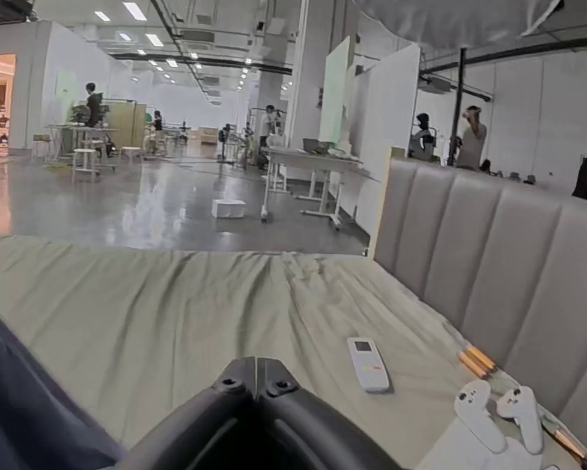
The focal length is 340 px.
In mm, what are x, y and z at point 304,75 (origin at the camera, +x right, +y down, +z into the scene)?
(244, -2810, 5606)

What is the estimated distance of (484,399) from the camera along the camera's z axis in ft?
1.435

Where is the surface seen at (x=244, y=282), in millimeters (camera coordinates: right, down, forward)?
(-120, 120, 837)

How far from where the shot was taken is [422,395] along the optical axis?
0.503 metres

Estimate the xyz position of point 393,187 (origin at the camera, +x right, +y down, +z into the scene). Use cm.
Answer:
(31.4, -14.4, 103.1)

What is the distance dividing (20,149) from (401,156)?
24.353 ft

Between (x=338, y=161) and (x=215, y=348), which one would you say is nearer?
(x=215, y=348)

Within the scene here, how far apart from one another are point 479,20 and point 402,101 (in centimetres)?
186.0

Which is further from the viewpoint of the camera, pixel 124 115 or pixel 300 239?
pixel 124 115

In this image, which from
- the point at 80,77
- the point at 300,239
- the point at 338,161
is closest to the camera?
the point at 300,239

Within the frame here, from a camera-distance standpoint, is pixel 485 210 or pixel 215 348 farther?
pixel 485 210

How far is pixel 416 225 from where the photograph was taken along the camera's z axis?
0.905m

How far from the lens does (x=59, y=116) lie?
578.6 centimetres

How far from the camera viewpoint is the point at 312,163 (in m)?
3.413

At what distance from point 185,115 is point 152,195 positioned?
3623 millimetres

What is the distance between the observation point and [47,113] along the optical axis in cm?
538.4

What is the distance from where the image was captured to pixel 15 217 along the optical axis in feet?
8.062

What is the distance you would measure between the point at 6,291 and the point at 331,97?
13.920ft

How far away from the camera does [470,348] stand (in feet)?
2.058

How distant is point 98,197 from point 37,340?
12.036 feet

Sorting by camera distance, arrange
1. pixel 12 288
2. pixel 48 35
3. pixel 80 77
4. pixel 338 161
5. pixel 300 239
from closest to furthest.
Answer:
pixel 12 288 < pixel 300 239 < pixel 338 161 < pixel 48 35 < pixel 80 77

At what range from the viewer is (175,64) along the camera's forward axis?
6453 mm

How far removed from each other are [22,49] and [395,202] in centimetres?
781.5
